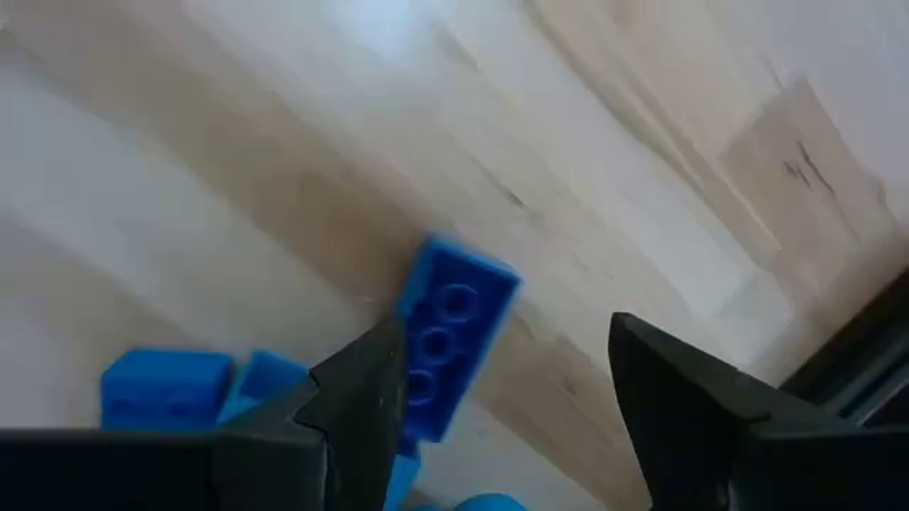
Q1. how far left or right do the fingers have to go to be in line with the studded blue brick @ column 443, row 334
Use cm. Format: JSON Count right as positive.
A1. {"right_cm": -1.6}

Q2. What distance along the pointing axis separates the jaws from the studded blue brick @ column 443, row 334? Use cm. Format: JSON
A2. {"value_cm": 3.7}

